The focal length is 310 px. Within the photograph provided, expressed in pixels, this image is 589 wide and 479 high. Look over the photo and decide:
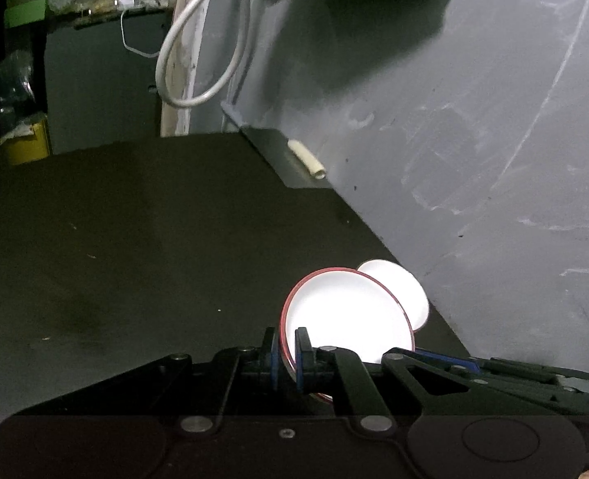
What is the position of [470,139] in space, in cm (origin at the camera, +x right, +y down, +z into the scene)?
(18.7, -10.9, 27.6)

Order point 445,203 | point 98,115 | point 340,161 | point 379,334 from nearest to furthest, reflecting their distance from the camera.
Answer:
point 379,334, point 445,203, point 340,161, point 98,115

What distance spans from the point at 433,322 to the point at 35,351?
1.354ft

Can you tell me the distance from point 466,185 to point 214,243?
0.281 meters

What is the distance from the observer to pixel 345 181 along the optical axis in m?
0.446

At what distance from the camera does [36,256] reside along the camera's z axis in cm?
23.4

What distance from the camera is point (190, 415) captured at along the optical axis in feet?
0.203

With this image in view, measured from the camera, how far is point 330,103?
432 millimetres

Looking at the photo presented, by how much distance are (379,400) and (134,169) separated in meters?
0.410

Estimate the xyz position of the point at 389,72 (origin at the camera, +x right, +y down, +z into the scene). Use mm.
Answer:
(121, -213, 334)

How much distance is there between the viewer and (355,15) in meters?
0.343

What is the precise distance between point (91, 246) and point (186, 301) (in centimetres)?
12.4

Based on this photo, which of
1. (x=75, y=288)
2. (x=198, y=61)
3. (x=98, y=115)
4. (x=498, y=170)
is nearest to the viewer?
(x=75, y=288)

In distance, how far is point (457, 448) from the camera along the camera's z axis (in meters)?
0.043

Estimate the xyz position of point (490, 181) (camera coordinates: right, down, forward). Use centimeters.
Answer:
(20.4, -6.3, 26.7)

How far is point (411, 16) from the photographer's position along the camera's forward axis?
0.280m

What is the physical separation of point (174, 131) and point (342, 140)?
496 millimetres

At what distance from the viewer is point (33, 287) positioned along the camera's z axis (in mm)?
211

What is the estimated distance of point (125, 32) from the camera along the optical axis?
698 mm

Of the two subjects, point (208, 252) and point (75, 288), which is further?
point (208, 252)

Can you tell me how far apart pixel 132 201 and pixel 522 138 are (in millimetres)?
432

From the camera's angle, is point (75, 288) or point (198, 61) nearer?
point (75, 288)

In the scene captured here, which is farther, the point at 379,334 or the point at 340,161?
the point at 340,161
